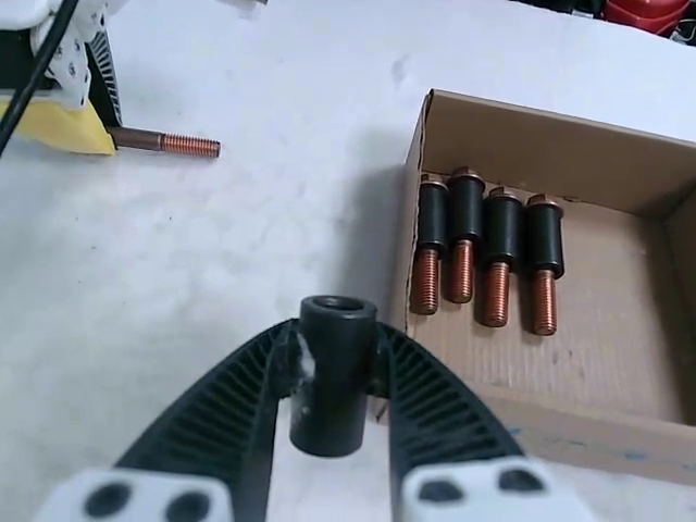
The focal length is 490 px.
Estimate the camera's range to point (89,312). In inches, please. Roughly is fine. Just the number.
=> 8
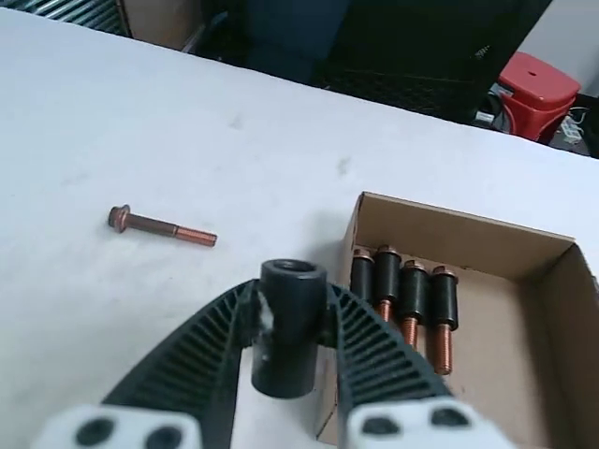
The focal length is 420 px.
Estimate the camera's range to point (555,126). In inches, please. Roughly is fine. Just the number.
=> 47
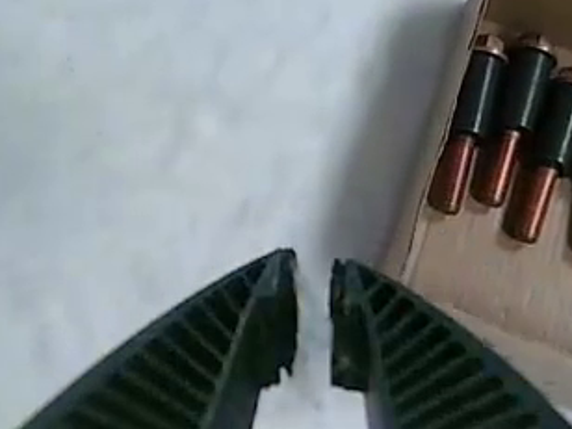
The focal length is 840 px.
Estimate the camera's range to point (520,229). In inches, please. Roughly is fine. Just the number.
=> 12
